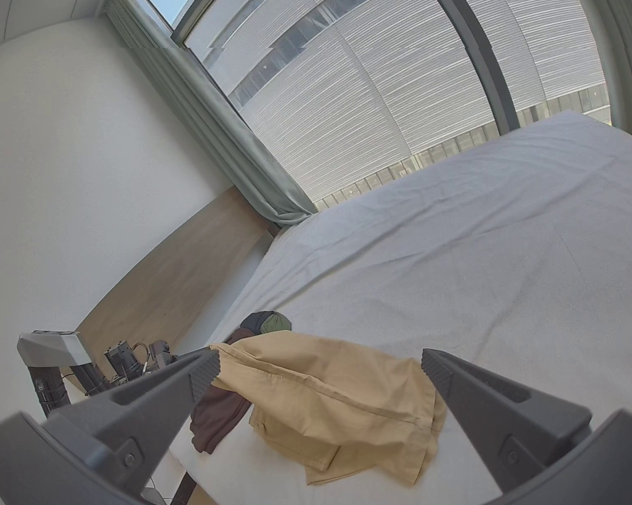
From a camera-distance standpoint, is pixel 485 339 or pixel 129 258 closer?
pixel 485 339

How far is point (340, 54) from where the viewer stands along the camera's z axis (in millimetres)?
909

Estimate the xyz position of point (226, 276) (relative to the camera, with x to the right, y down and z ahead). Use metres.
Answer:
(-0.517, 0.142, 1.207)

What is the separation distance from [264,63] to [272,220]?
3.400 feet

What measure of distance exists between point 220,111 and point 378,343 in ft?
4.81

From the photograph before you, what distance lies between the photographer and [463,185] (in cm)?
69.1

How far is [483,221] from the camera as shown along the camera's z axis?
1.673 ft

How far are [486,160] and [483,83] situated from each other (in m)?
0.52

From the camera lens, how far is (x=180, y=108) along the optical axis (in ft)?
3.75

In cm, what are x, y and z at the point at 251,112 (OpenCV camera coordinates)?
(-43.7, -92.7, 125.0)

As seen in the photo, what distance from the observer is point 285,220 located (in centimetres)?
147.9

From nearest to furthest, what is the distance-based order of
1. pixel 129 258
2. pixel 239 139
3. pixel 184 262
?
pixel 129 258, pixel 184 262, pixel 239 139

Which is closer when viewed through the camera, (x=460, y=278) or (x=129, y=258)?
(x=460, y=278)

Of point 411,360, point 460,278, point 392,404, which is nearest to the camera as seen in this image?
point 392,404

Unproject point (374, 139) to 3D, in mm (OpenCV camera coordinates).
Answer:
(346, -671, 1167)

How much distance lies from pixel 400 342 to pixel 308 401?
0.22 metres

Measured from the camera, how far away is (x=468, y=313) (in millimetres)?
374

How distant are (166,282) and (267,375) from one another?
85.5 centimetres

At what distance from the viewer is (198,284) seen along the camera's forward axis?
1.06 meters

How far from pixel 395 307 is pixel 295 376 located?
286mm

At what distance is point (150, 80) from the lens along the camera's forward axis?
106.2 cm

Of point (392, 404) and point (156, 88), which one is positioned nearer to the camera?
point (392, 404)

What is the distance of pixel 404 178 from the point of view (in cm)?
107.8
